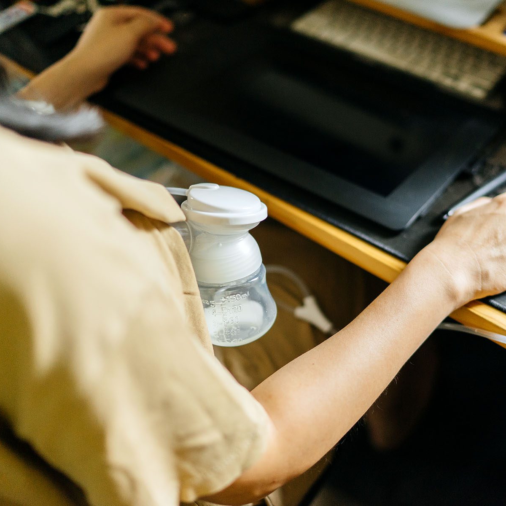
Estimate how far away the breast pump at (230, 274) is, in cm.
54.4
